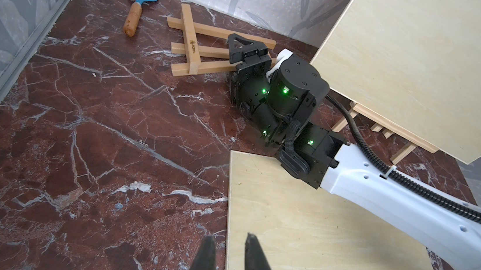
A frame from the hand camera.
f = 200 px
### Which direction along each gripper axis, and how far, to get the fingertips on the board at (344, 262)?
20.6 cm right; 26.2 cm down; 15.4 cm forward

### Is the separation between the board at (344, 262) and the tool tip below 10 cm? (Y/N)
N

